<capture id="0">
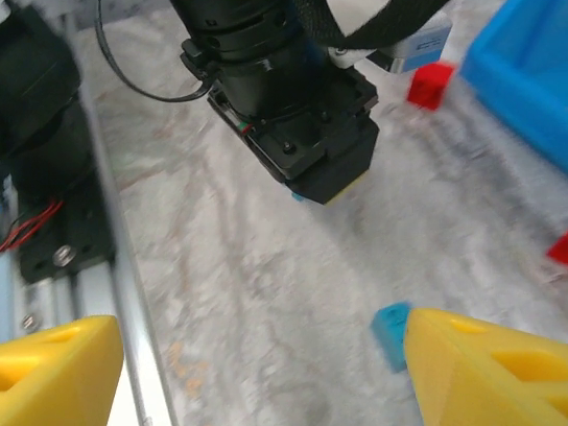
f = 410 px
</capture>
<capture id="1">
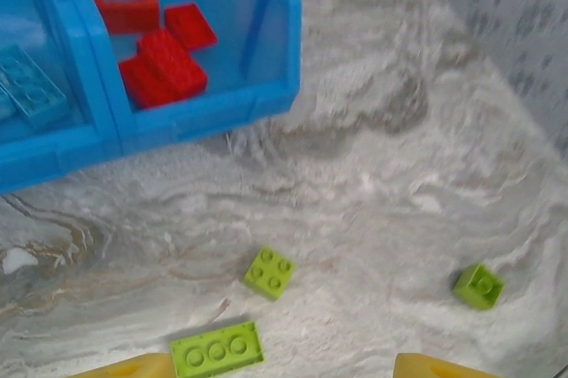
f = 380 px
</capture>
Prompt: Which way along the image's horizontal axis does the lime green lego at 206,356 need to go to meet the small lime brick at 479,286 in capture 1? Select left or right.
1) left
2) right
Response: 2)

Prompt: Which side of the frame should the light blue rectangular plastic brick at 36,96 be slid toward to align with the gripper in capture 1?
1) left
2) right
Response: 2)

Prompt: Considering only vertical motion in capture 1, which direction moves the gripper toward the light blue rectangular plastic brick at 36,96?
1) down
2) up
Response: 2)

